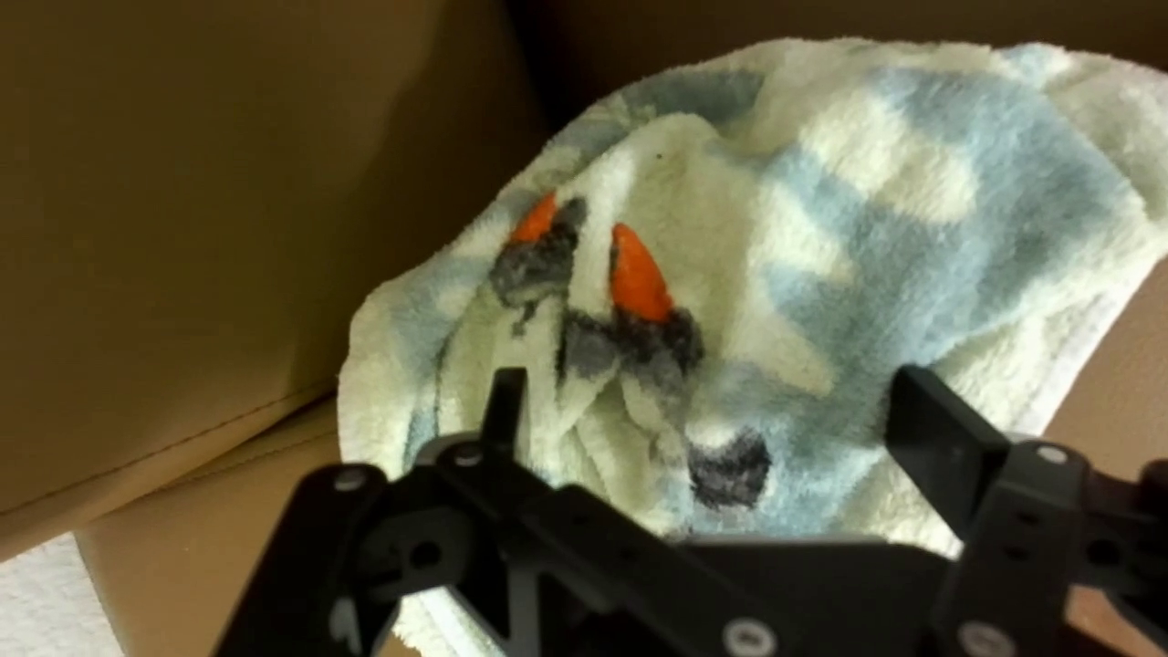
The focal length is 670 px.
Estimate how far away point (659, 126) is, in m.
0.189
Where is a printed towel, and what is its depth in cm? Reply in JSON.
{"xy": [776, 274], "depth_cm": 15.5}
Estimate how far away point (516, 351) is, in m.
0.179
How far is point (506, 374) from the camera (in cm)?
15.1
